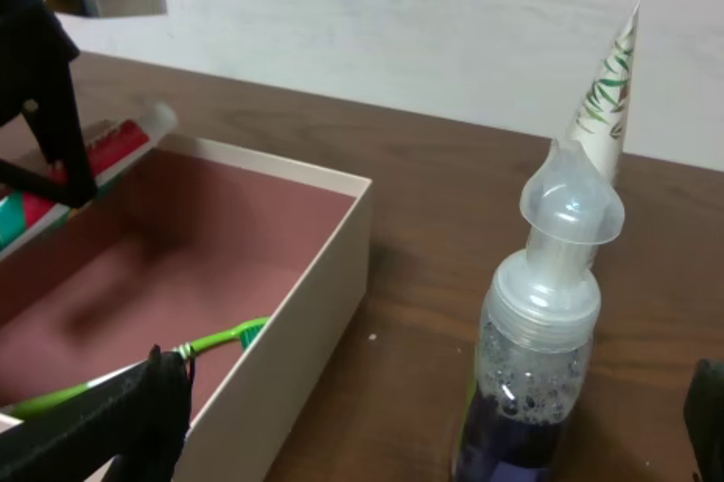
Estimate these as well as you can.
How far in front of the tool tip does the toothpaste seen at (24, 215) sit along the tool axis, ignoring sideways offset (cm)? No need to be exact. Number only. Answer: 14
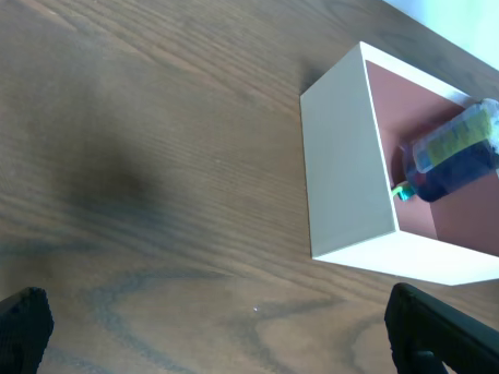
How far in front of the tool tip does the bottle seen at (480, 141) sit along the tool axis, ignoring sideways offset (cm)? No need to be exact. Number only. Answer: 26
